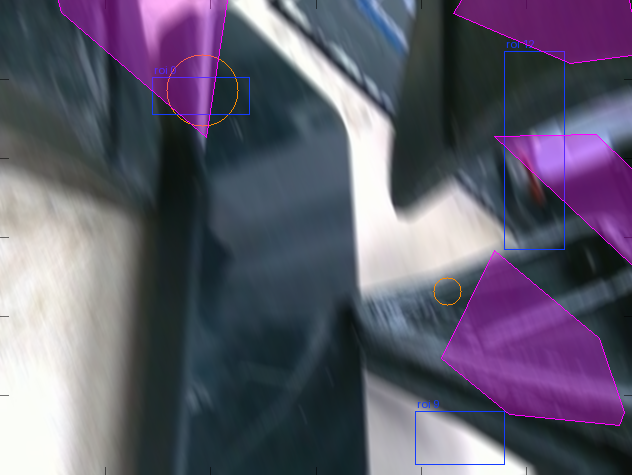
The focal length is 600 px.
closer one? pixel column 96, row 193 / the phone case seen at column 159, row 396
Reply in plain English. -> The phone case seen at column 159, row 396 is the nearer one.
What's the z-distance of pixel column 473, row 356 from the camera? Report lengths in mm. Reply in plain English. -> I'd estimate 158 mm.
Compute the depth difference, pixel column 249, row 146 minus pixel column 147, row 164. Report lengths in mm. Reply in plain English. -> Pixel column 249, row 146 sits 37 mm further back.
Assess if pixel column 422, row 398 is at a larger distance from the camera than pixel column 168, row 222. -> Yes.
